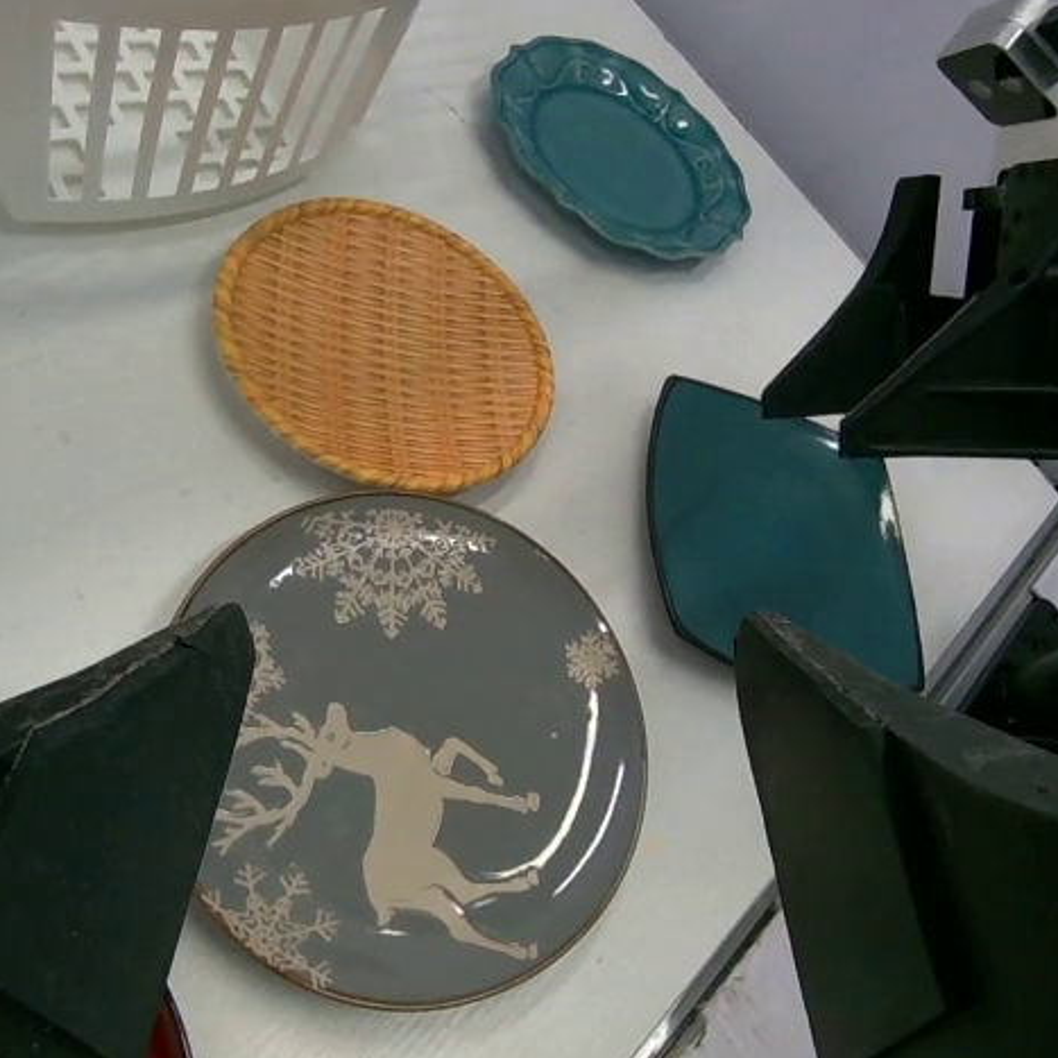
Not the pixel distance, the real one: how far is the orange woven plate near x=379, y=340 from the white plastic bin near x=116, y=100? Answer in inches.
6.3 inches

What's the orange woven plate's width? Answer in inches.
6.9 inches

